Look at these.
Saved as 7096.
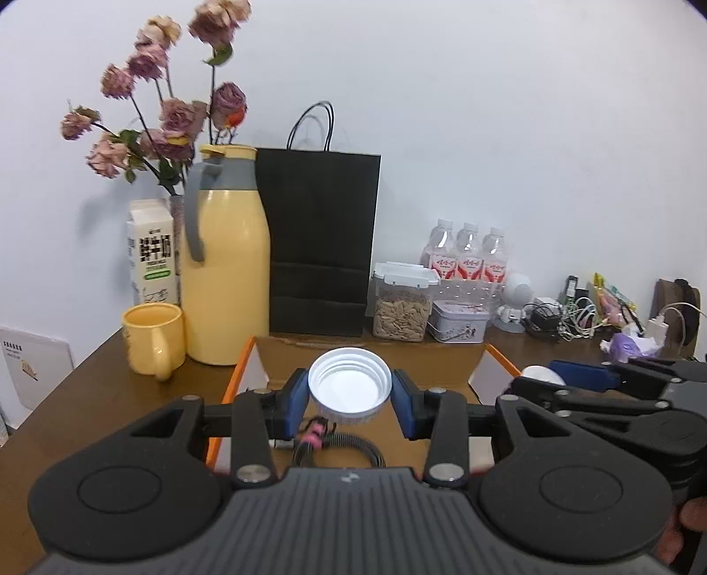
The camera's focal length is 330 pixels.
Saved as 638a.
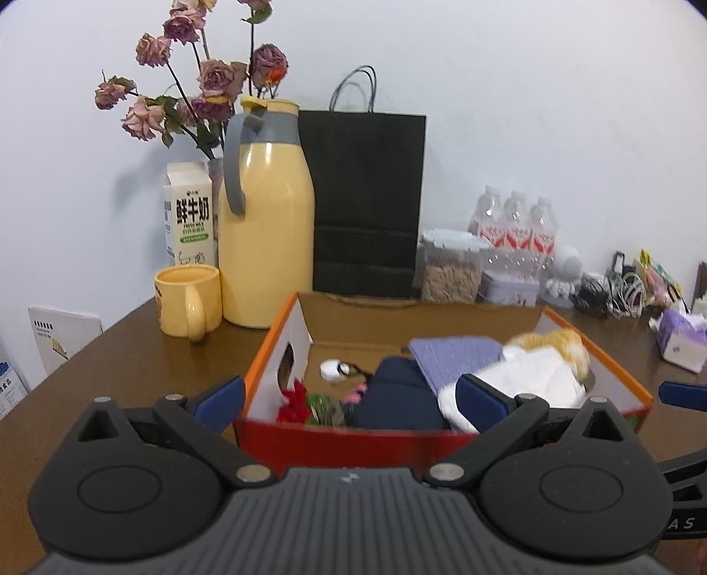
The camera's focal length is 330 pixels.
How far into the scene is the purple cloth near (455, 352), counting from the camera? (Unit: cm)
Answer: 28.0
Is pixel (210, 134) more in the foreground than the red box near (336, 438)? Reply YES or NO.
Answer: NO
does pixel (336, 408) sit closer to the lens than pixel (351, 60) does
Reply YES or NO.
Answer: YES
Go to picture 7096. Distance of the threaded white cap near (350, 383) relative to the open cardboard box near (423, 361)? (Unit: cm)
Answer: 31.3
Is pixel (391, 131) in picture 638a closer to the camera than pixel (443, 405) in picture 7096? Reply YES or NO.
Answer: NO
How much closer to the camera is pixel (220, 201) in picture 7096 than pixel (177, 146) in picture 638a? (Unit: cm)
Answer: 19.5
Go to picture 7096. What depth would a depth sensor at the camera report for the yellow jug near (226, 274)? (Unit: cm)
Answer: 41.8
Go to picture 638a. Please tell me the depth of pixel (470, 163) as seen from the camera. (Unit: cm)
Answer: 59.8
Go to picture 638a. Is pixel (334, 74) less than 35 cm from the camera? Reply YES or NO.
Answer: NO
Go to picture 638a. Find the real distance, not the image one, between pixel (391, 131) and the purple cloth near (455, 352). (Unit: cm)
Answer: 37.8
